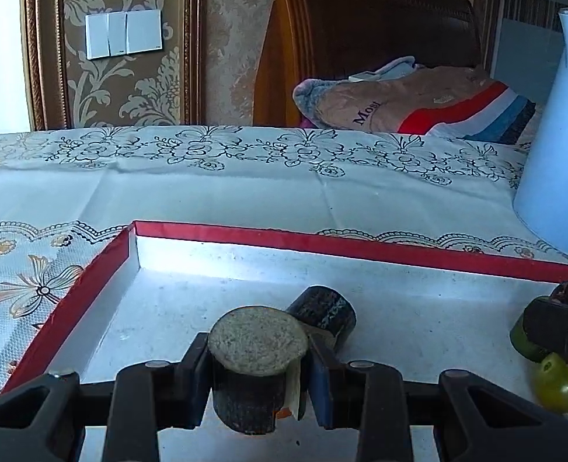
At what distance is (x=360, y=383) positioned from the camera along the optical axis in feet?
0.328

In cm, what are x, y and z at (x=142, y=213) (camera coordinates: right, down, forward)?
(-11.3, -1.4, 34.0)

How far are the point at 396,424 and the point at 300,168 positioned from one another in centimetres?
38.2

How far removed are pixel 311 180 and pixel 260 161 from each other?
66 millimetres

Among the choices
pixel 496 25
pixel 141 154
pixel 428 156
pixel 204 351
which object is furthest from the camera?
pixel 496 25

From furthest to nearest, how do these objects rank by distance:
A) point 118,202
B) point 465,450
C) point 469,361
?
point 118,202 → point 469,361 → point 465,450

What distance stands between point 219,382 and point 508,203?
399 millimetres

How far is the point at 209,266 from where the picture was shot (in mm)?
268

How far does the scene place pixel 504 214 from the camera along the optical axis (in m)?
0.400

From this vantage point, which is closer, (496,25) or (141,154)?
(141,154)

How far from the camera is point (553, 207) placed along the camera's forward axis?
0.351 metres

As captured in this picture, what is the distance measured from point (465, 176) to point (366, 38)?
104.8 cm

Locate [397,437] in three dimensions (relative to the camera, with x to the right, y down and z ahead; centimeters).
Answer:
(2.0, 3.6, 6.9)

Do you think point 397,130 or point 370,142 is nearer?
point 370,142

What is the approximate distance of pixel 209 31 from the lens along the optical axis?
100.1 centimetres

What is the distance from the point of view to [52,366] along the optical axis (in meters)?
0.175

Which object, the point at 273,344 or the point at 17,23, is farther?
the point at 17,23

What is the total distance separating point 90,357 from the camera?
0.204 metres

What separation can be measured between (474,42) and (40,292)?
2.764m

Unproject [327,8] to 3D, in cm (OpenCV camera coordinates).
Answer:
(13.1, -64.0, 114.4)

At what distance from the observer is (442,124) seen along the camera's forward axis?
3.414 ft

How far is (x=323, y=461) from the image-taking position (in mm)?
170

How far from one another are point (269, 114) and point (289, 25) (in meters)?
0.257
